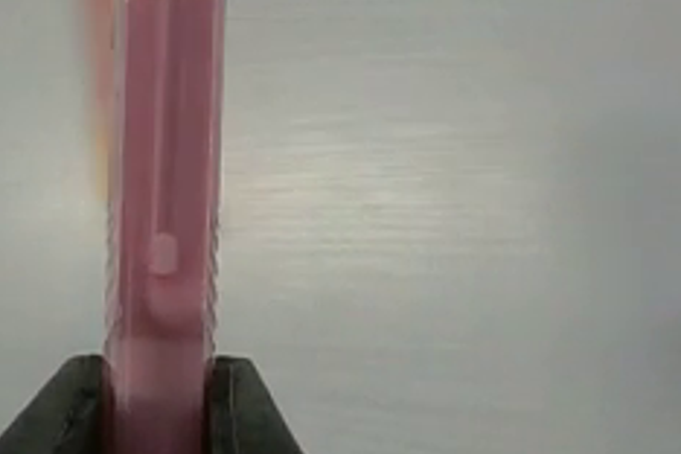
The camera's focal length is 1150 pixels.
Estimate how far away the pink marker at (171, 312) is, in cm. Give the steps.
Real size ≈ 1.1 cm
Edges: (109, 311), (214, 314)
Size in the image = sqrt((214 - 109)^2 + (314 - 311)^2) = 105 px
Distance = focal length * real size / size in the image = 1150 * 1.1 / 105 = 12.0 cm
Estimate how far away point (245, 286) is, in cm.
34.9
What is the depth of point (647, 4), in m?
0.303
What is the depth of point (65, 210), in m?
0.374
